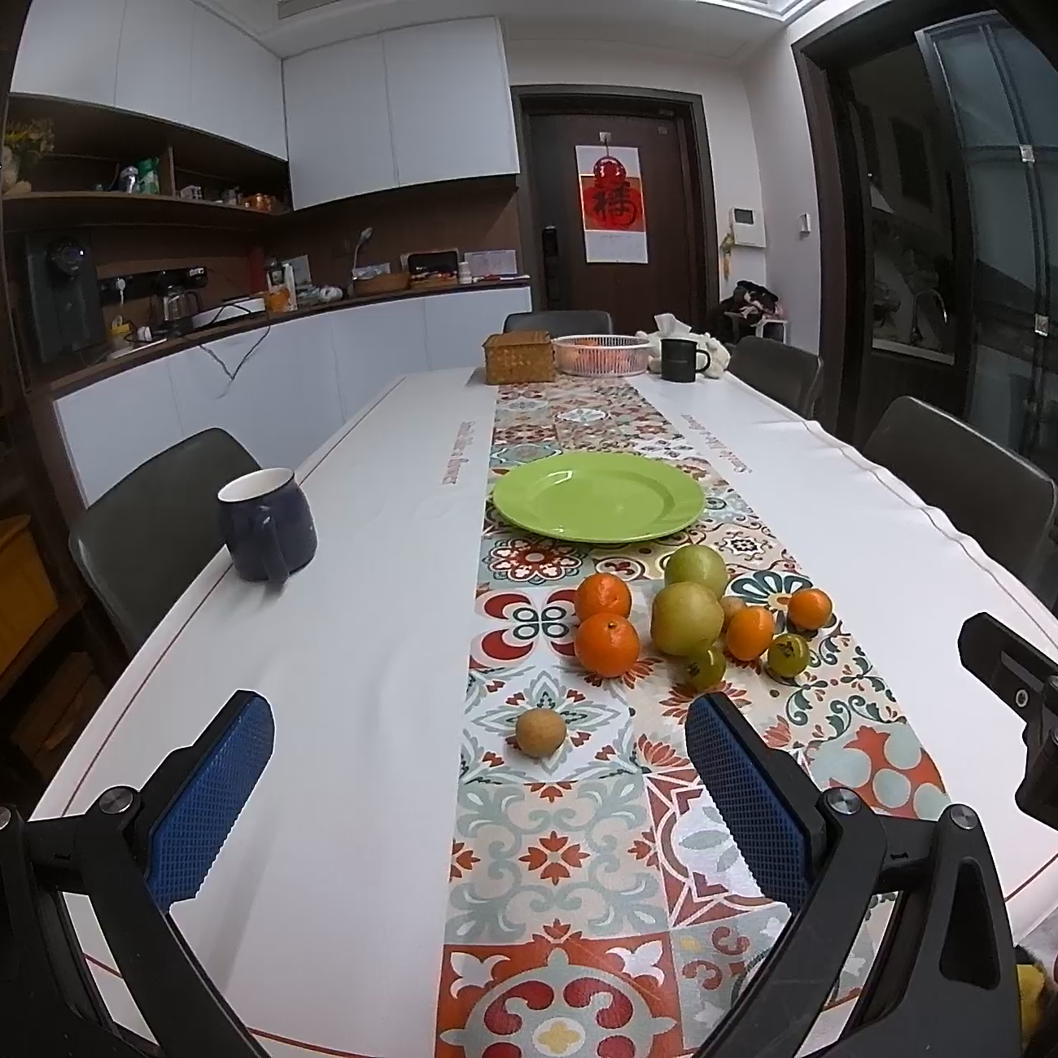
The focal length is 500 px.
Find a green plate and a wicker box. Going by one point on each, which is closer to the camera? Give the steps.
Green plate: at (591, 497), depth ≈ 52.1 cm
Wicker box: at (523, 354), depth ≈ 105.7 cm
Depths: 52.1 < 105.7
Closer: green plate
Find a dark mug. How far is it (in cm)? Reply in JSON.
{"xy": [265, 519], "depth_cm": 39.6}
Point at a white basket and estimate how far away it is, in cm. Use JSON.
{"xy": [582, 354], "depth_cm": 108.2}
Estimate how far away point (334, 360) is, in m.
2.051
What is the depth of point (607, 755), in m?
0.252
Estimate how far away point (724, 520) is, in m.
0.463
